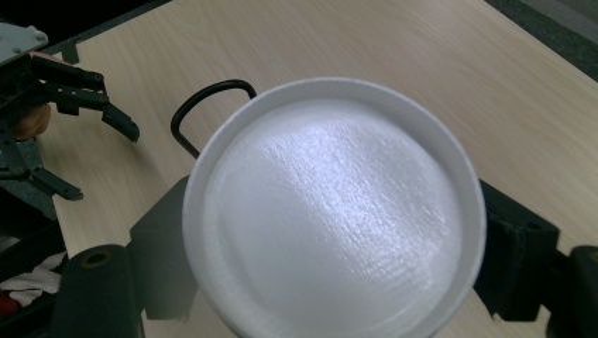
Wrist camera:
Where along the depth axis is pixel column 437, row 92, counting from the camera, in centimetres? approximately 36.5cm
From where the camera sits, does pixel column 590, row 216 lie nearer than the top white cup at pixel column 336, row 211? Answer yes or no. no
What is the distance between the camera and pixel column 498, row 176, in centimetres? approximately 31.8cm
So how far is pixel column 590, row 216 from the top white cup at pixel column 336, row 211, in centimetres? approximately 35.6cm
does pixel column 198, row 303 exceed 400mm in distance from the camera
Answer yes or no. no
